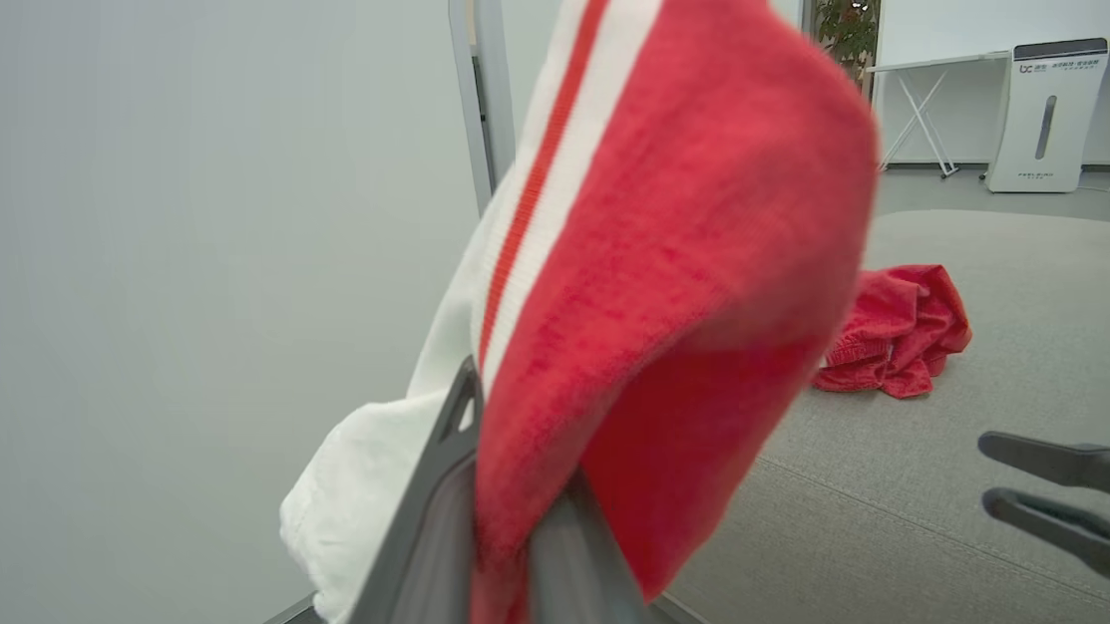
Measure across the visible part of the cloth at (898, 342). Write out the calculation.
Real size ≈ 12.4 cm
Edge pixels: (878, 387), (934, 265)
Size in the image = √((934 - 878)² + (387 - 265)²) = 134 px
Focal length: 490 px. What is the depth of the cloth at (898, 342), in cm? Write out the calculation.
Distance from the camera = focal length · real size / size in the image = 490 · 12.4 / 134 = 45.3 cm
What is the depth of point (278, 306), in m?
0.570
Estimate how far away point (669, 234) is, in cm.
6.3
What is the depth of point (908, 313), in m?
0.411
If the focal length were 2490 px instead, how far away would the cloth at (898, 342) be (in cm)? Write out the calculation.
Distance from the camera = focal length · real size / size in the image = 2490 · 12.4 / 134 = 230.4 cm
